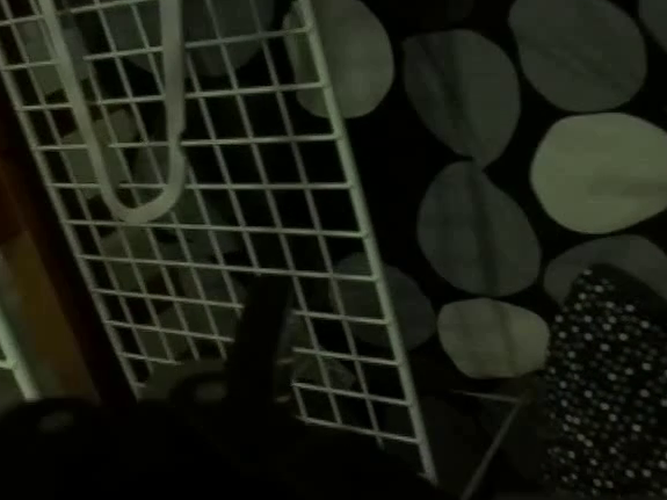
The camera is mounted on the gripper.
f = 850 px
The distance between the lens and pixel <594, 52> is 47 centimeters.
The distance between the lens and pixel <318, 298> is 70 centimeters.
Measured from the camera, pixel <36, 268> is 69 centimeters away.
Pixel <456, 335> lies at roughly 65 centimeters from the camera.
